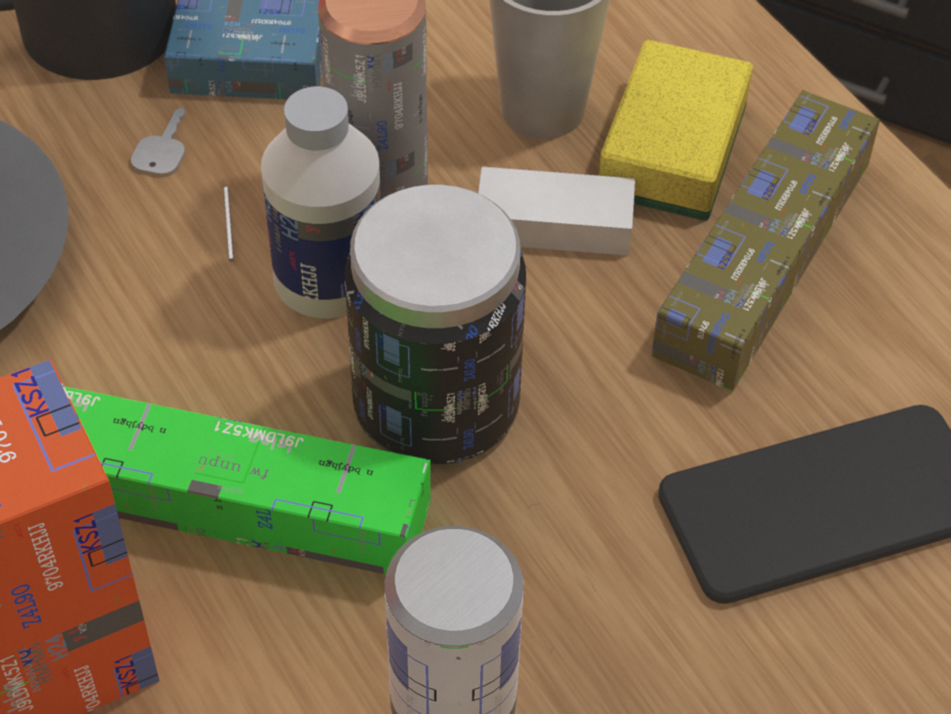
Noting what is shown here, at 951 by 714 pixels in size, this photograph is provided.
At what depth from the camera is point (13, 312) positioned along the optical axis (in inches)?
36.66

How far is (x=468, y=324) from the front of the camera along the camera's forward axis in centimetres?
82.0

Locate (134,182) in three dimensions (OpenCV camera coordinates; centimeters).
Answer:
(-18.7, -9.5, 101.2)

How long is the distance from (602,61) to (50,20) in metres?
0.32

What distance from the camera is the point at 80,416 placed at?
0.87 metres

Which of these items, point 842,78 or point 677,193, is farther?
point 842,78

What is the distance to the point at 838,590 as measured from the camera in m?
0.86

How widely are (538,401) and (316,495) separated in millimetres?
137

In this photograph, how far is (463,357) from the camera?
2.720 feet

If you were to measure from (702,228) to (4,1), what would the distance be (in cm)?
42.1

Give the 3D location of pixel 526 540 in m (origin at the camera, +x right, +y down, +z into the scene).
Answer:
(0.024, 0.087, 0.872)

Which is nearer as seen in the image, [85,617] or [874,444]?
[85,617]

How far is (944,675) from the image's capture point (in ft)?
2.73

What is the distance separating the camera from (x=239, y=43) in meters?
1.04

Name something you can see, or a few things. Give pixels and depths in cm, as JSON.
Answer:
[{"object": "sponge", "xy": [677, 127], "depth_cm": 99.7}]

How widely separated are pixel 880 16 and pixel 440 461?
1233 millimetres

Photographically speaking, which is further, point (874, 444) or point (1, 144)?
point (1, 144)

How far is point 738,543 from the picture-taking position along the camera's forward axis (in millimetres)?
863
